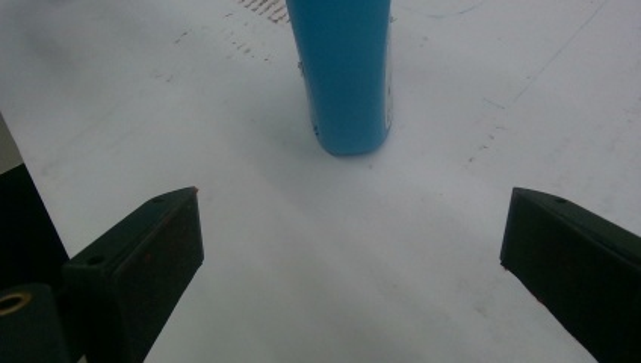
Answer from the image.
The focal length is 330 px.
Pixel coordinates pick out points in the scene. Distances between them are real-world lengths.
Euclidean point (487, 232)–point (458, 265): 2.7 centimeters
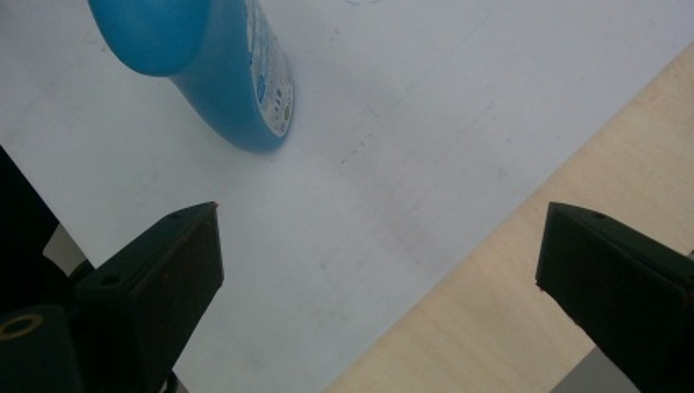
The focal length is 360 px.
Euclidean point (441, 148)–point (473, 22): 12.5 centimeters
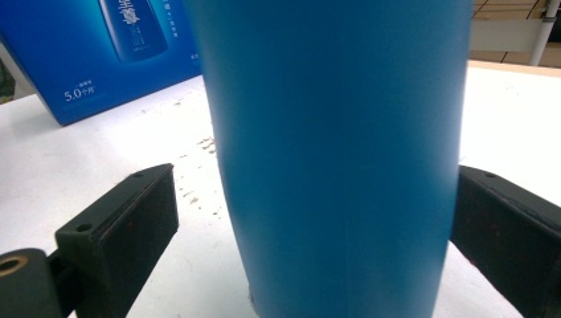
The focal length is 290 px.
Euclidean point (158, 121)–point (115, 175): 10.1 centimeters
